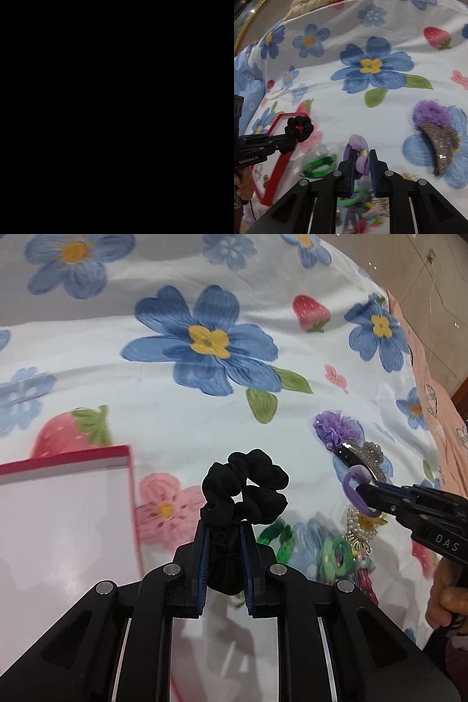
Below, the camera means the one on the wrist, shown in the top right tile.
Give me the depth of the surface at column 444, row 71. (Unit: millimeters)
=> 237 mm
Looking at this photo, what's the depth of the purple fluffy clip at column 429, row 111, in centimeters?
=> 16 cm
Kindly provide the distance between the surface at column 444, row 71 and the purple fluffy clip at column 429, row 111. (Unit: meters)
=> 0.22 m
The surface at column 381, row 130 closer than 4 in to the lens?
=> nope
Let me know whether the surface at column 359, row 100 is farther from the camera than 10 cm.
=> yep
